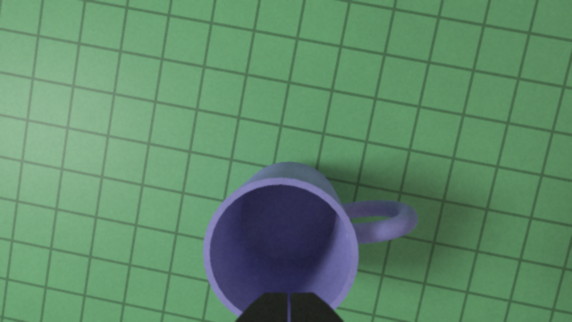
<question>Find the distance between the surface at (256, 140) and the camera. (in millimetres)</question>
<answer>Approximately 253 mm.</answer>
<question>Let me know the depth of the surface at (248, 238). (in millimetres)</question>
<answer>Approximately 252 mm.</answer>
<question>distance camera the mug located at (292, 237)
(in millimetres)</question>
<answer>Approximately 253 mm.</answer>
<question>Between the surface at (248, 238) and the mug located at (292, 237), what's the distance in millimetres?</question>
<answer>Approximately 30 mm.</answer>
<question>How far away does the surface at (63, 184) sit from the point where this was shot in millimetres?</question>
<answer>Approximately 262 mm.</answer>
<question>Tell me the distance from the viewpoint to the surface at (311, 4). (in millimetres)</question>
<answer>Approximately 244 mm.</answer>
<question>Tell me the distance between the camera and the surface at (85, 99). (in millimetres)</question>
<answer>Approximately 257 mm.</answer>
<question>What's the camera's distance to the surface at (327, 215) in millimetres?</question>
<answer>Approximately 250 mm.</answer>
